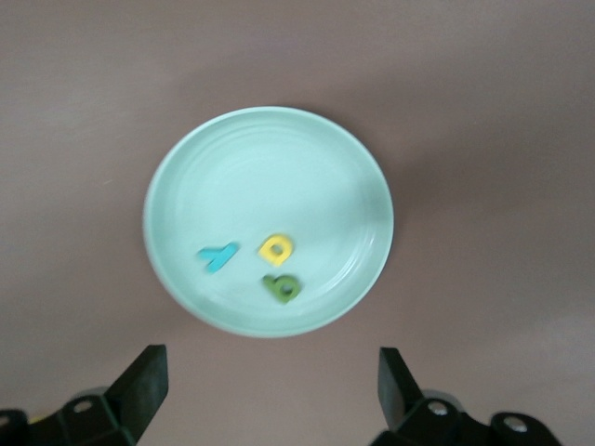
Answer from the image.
How much distance separates the camera from point column 492, row 321 (centimetres)? A rough figure will do. Don't use digits.
thirty-six centimetres
i need the depth for point column 49, row 68
I need it in centimetres. A rough figure will do. Don't use digits.
twenty-six centimetres
The green plate seen at column 269, row 167: more than 64 centimetres from the lens or not?
no
Point column 425, row 204 — depth (centimetres)? A rough figure will do. Don't use digits.
thirty-two centimetres
Report the depth difference of point column 388, row 327 with respect to point column 554, row 162. I need it in centimetres. A rough figure will do. Don't use digits.
five centimetres
Depth estimate for point column 225, row 167, please. I need it in centimetres. A rough figure will do. Don't use digits.
twenty-nine centimetres
Could you work out the distance between point column 492, row 321 and the green plate seen at column 269, row 167 (centimetres)? A rough figure will do. Don't use digits.
twenty-seven centimetres
What is the depth value of point column 198, row 182 (centimetres)? A rough figure will do. Don't use digits.
twenty-nine centimetres
